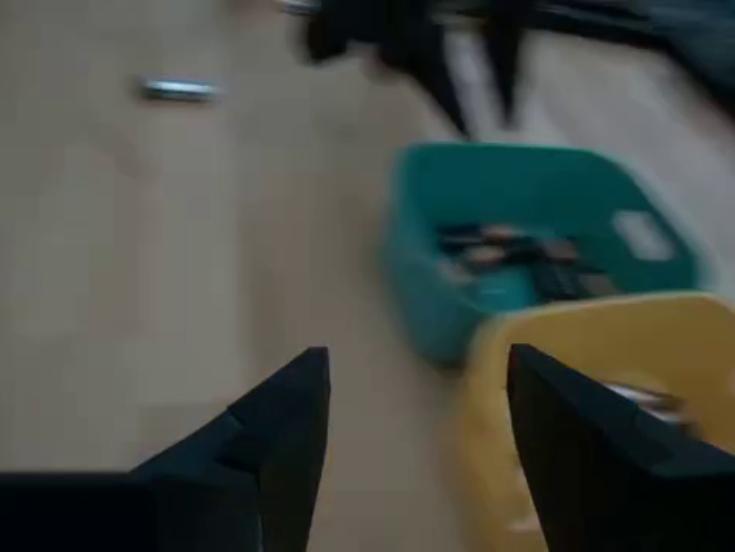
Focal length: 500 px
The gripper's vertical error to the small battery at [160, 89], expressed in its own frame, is 5.7 centimetres up.
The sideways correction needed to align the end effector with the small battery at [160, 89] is 13.8 centimetres to the left.
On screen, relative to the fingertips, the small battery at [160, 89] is higher.
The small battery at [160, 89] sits 30.9 centimetres from the camera.
